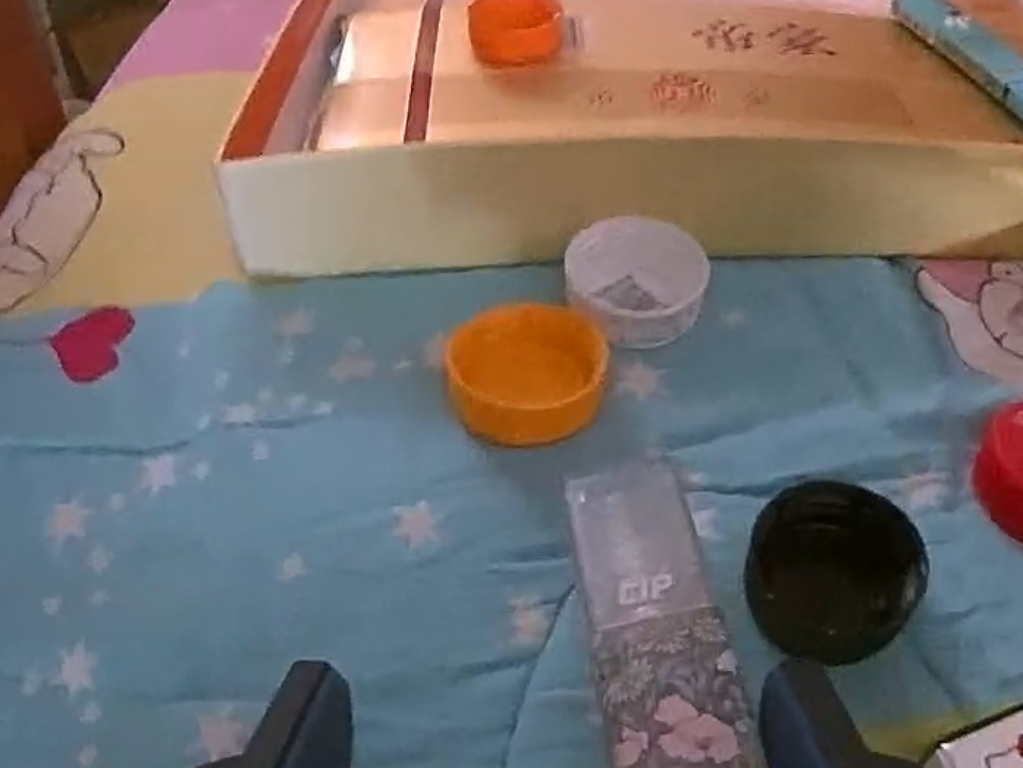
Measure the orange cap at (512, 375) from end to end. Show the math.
Real size ≈ 3.0 cm
Edge pixels: (446, 375), (605, 375)
Size in the image = 605 − 446 = 159 px
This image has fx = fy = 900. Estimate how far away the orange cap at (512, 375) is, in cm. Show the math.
Distance = focal length × real size / size in the image = 900 × 3.0 / 159 = 17.0 cm
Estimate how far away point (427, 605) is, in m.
0.15
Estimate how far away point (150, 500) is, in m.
0.16
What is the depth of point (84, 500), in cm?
15.8
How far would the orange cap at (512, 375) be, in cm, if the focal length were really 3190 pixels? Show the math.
Distance = focal length × real size / size in the image = 3190 × 3.0 / 159 = 60.2 cm
